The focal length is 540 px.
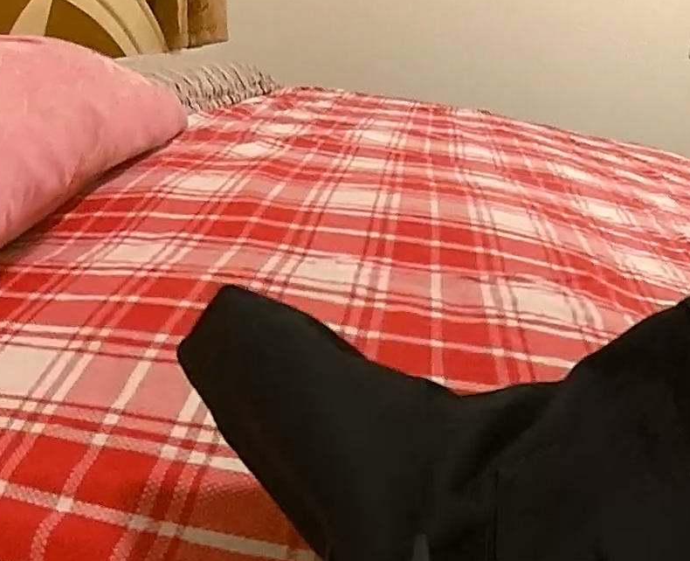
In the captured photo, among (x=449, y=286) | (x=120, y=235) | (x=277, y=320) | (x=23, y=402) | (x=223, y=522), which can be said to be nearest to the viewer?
(x=277, y=320)

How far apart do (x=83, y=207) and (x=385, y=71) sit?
1782mm

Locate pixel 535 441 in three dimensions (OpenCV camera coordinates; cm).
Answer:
(6.6, 5.4, 17.0)

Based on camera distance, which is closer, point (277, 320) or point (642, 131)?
point (277, 320)

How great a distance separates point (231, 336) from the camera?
162mm

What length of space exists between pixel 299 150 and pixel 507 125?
0.657 metres

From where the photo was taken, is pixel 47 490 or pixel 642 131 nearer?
pixel 47 490

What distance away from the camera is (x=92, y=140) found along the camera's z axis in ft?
1.597

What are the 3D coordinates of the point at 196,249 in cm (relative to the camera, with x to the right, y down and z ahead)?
(-11.9, -2.9, 42.4)

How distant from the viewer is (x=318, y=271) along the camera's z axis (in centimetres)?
40.5

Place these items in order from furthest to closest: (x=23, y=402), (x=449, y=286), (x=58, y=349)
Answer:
(x=449, y=286)
(x=58, y=349)
(x=23, y=402)

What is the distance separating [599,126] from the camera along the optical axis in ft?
6.809

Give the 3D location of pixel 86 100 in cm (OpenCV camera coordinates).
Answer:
(-26.1, -19.9, 48.6)

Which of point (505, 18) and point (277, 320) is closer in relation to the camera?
point (277, 320)

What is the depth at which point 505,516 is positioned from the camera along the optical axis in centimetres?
14.5

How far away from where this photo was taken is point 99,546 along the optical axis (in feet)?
0.590

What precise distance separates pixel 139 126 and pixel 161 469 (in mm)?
504

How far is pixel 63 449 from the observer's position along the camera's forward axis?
224 millimetres

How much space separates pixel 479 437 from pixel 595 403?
5.6cm

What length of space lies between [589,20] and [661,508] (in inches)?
90.02

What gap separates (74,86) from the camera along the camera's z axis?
0.479 metres

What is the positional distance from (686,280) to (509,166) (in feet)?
1.139

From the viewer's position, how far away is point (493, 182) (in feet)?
2.268
